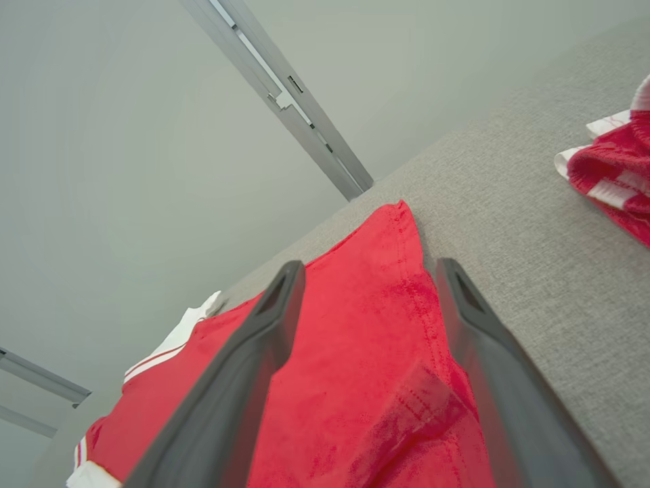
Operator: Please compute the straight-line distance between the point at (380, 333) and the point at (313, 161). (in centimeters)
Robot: 53.2 cm
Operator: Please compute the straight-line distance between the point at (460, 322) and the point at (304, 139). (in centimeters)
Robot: 63.2 cm
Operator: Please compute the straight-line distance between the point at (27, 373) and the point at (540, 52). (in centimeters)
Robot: 147.6 cm
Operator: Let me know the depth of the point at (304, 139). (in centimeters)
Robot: 66.6 cm
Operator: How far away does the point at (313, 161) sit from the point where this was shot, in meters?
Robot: 0.688 m
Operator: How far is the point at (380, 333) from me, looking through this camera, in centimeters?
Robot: 21.0 cm
